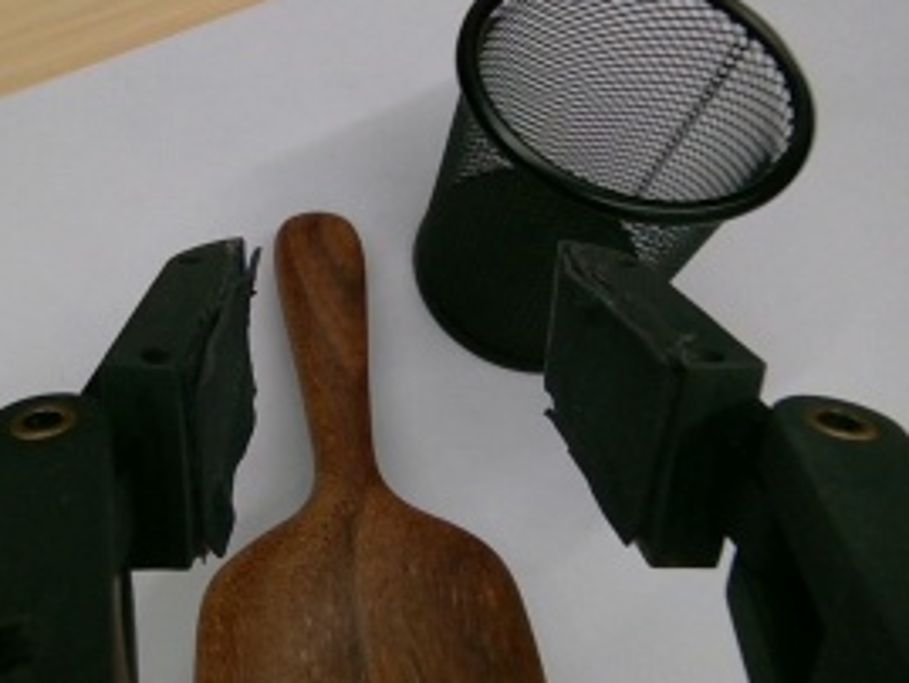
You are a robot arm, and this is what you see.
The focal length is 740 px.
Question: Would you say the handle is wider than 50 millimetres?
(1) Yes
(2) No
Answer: 2

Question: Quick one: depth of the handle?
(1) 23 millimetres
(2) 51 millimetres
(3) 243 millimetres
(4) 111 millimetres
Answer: 3

